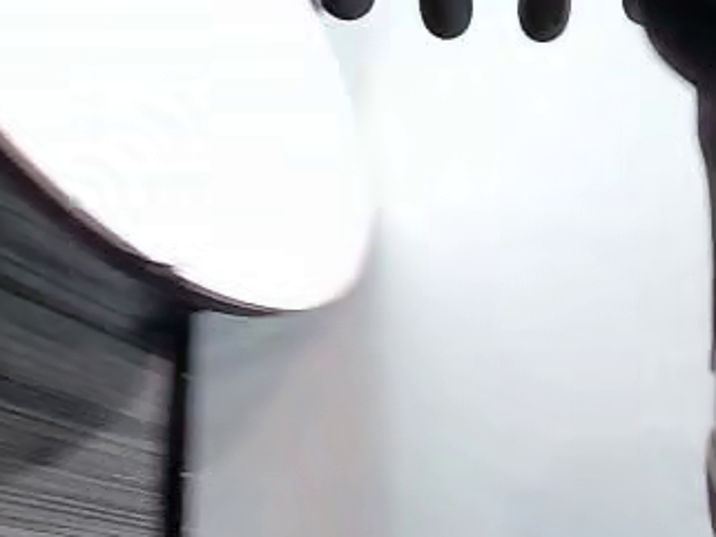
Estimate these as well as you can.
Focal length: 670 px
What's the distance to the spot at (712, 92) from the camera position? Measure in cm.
5.6 centimeters.
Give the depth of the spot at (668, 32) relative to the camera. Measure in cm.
Maybe 6.0 centimeters.
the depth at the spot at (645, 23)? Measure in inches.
Somewhere near 2.5 inches.
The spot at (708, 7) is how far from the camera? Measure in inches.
Its depth is about 2.2 inches.
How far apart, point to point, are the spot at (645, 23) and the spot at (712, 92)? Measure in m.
Approximately 0.012 meters.
